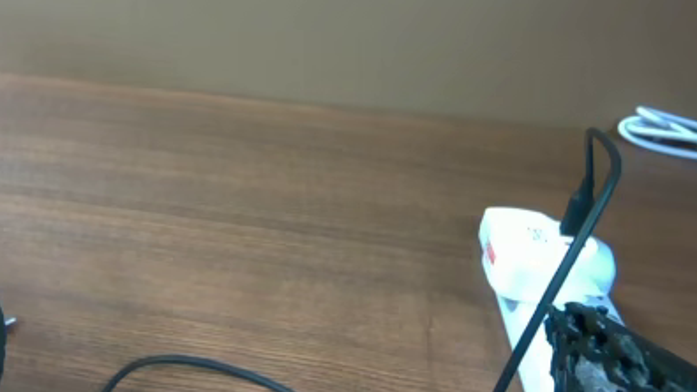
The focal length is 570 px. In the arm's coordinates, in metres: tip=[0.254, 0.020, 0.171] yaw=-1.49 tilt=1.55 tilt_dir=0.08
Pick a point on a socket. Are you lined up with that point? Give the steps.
Socket: at (524, 260)
Going straight down, the gripper lands: below the picture
Offset right in the picture ≈ 0.150 m
Offset up in the picture ≈ 0.195 m
Picture right, in the arm's axes = (cos(yaw), sin(yaw)) = (cos(-1.49), sin(-1.49)) = (0.081, -0.997)
Picture up, in the arm's axes = (-sin(yaw), cos(yaw)) = (0.997, 0.081)
Move = offset right × picture right + offset up × picture up = 0.150 × (0.081, -0.997) + 0.195 × (0.997, 0.081) = (0.207, -0.134) m
Goal = tip + move = (0.254, 0.020) + (0.207, -0.134) = (0.461, -0.114) m
Length of the move = √(0.207² + (-0.134)²) = 0.247 m
Lined up (within 0.02 m)? 0.247 ≥ 0.02, so no
